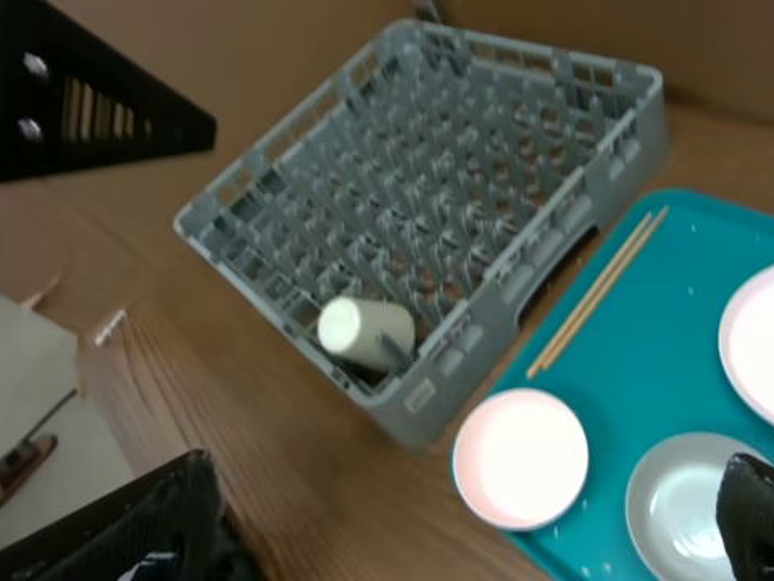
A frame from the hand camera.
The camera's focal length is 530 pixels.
Relative to the jaws, the side-to-side position of the teal tray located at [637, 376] is 16.4 cm to the right.
The approach depth from the fingertips to the teal tray is about 35.6 cm.
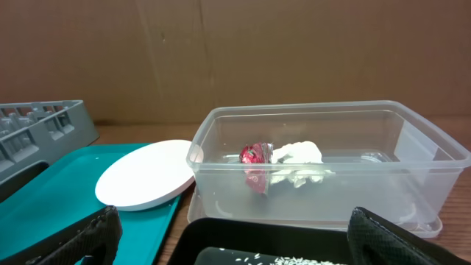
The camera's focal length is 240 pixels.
Relative to the jaws, the side-to-side position of the red wrapper is 3.6 cm to the right.
The approach depth from the fingertips to the red wrapper is about 28.2 cm.
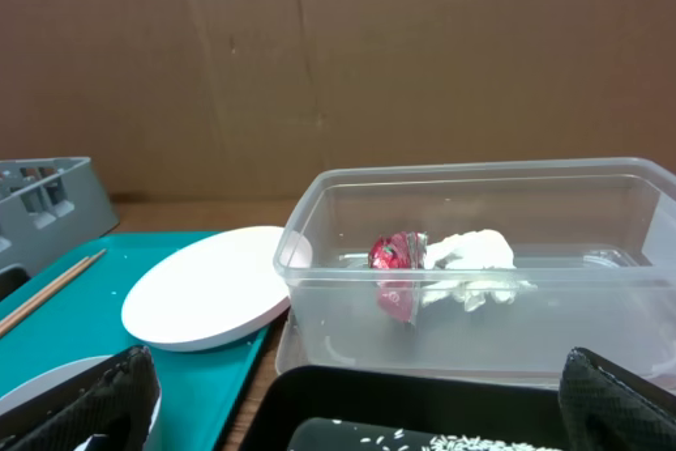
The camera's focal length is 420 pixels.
Relative to the jaws, the side-to-side position of the teal tray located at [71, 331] is 27.9 cm to the left.
The approach depth from the fingertips to the red wrapper is about 28.5 cm.
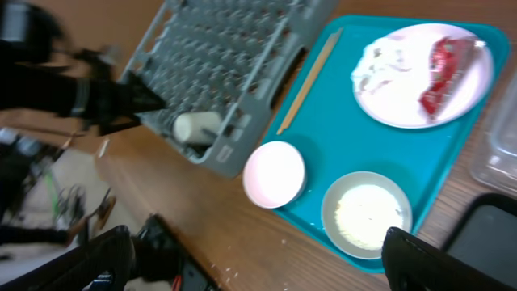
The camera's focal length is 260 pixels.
Relative to the jaws, the side-to-side position of the grey-green bowl located at [359, 178] is 15.6 cm to the right.
The approach depth from the fingertips to the teal tray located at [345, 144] is about 34.9 cm.
